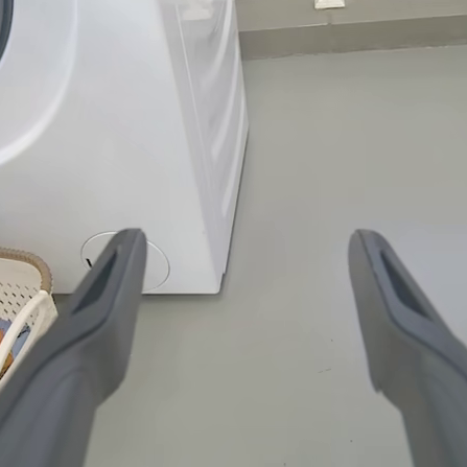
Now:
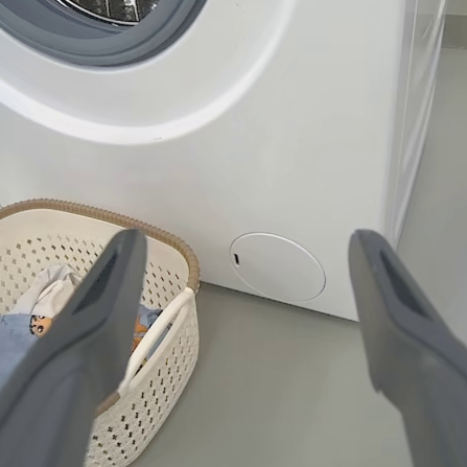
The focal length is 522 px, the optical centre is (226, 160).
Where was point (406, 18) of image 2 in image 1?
[165, 32]
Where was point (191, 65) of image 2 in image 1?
[6, 96]
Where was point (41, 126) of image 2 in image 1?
out of view
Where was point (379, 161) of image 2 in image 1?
[176, 149]
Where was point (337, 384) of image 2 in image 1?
[191, 350]
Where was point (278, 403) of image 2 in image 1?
[142, 379]
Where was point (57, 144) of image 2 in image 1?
out of view
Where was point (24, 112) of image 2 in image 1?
out of view
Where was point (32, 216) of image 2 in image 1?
out of view
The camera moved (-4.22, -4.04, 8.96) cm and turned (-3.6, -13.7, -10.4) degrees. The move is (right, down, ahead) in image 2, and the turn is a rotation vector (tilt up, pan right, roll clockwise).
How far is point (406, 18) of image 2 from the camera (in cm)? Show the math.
In image 1: (165, 32)
Lens distortion: small
Without the rotation = (165, 32) rotated by (3.6, 13.7, 10.4) degrees = (318, -2)
Parallax in x = 318 − 406 = -88 px
Pixels from centre = 318 − 226 = 92 px
Depth = (focal length × move right − pixels from centre × move ahead) ÷ parallax = (522 × (-4.22) − 92 × 8.96) ÷ (-88) = (-2202.84 − 824.32) ÷ (-88) = -3027.16 ÷ (-88) = 34.4 cm
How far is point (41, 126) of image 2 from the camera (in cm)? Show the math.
In image 1: out of view, so can't triangulate
Depth ≈ 55.2 cm
